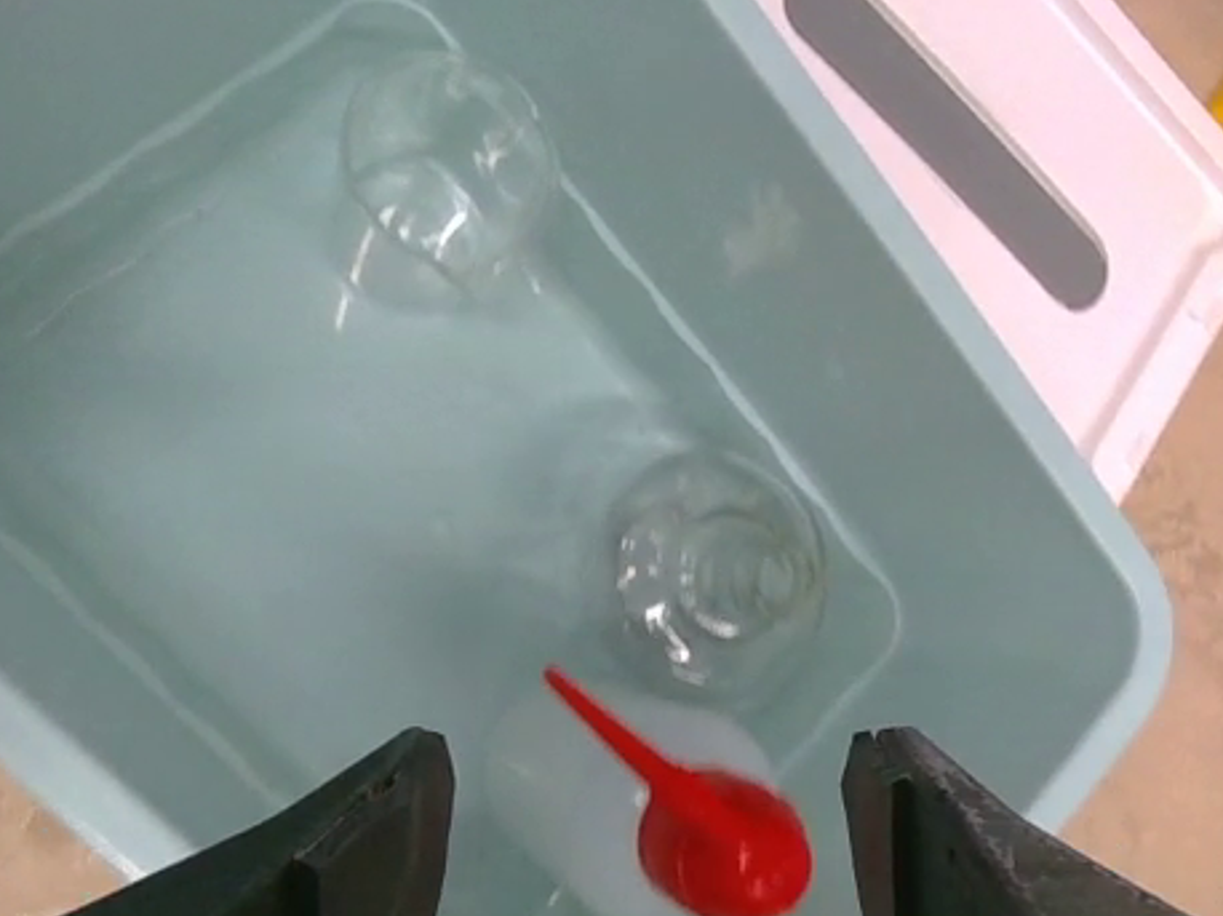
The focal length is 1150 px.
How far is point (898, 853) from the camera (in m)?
0.127
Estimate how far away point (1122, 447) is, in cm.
46.6
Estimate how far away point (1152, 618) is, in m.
0.297
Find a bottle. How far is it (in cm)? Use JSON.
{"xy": [636, 751], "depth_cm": 24.4}
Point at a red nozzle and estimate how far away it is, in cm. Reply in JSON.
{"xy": [722, 831], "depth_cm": 24.6}
